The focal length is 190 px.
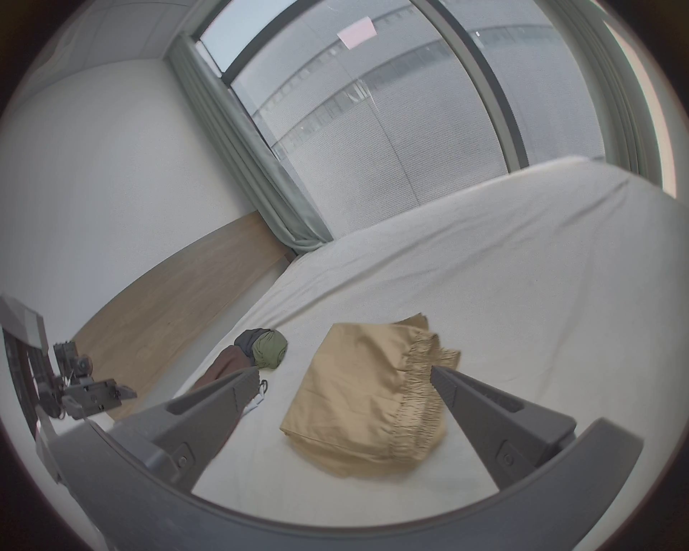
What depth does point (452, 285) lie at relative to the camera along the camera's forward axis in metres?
0.358

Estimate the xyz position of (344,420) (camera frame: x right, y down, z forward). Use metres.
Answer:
(0.001, 0.176, 0.192)

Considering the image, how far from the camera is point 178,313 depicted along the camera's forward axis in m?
0.688

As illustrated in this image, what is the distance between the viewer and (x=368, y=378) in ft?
0.818

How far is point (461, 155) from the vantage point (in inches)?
33.44

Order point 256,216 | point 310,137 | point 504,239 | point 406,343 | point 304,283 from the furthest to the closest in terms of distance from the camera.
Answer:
point 256,216
point 310,137
point 304,283
point 504,239
point 406,343

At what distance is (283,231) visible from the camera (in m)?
1.243

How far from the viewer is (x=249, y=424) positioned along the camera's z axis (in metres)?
0.306

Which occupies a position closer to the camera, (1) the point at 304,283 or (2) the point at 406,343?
(2) the point at 406,343

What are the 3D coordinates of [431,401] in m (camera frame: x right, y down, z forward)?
(0.102, 0.146, 0.179)

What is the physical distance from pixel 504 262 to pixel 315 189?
1223 mm

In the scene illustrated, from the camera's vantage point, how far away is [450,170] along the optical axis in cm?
91.6

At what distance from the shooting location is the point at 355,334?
13.41 inches

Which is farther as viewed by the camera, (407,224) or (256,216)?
(256,216)

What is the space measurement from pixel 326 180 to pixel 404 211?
22.11 inches

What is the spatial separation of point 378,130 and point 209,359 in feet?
4.885

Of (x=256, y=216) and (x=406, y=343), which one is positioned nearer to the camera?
(x=406, y=343)

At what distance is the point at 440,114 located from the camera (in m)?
0.765

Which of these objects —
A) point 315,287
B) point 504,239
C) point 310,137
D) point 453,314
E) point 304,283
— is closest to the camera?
point 453,314

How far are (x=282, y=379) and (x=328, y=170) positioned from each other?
1213 mm

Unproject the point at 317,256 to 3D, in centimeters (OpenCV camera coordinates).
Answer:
(-16.6, -12.0, 113.1)

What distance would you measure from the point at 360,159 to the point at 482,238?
0.927 meters

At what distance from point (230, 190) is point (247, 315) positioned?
91.9 cm
